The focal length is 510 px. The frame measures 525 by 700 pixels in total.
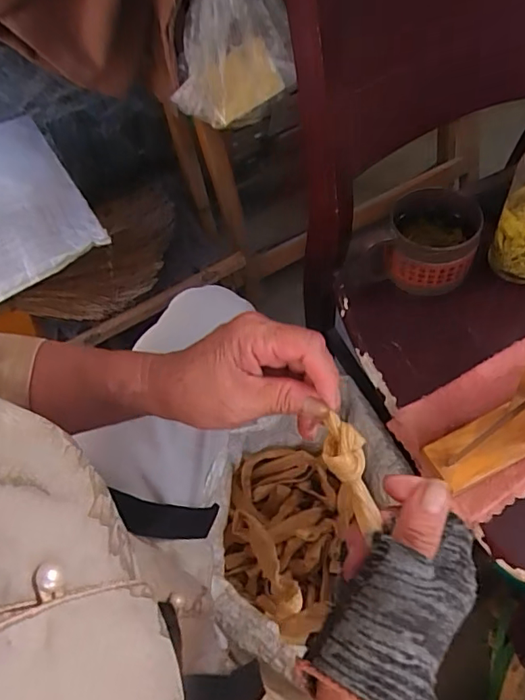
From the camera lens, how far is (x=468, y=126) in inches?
41.31

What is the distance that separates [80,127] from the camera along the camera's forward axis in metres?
0.89

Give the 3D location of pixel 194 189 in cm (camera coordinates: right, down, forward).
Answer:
(-12.3, -29.3, 94.4)

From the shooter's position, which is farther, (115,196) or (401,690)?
(115,196)

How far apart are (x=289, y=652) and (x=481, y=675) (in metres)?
0.42

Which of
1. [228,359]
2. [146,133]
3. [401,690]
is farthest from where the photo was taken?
[146,133]

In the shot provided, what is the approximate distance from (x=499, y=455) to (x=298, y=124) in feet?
2.54

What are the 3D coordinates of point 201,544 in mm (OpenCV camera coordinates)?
(-62, 195, 523)

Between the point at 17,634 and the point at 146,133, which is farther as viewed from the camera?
the point at 146,133

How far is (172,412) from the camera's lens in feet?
1.06

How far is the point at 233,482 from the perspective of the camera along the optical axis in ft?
2.33

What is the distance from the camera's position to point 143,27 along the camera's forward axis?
720mm

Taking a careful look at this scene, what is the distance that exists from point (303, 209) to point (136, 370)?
1.01m

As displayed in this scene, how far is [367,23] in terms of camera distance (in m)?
0.66

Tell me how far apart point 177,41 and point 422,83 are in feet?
1.18

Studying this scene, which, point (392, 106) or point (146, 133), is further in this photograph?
point (146, 133)

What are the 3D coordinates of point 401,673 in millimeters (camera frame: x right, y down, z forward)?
(61, 142, 226)

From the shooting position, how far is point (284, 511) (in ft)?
2.23

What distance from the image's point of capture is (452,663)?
0.77m

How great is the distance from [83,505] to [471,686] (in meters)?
0.75

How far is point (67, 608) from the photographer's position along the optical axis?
20.9 centimetres

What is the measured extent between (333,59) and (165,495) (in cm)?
65.5

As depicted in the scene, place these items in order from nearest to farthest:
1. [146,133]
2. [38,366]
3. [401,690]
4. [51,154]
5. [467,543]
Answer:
[401,690] < [467,543] < [38,366] < [51,154] < [146,133]
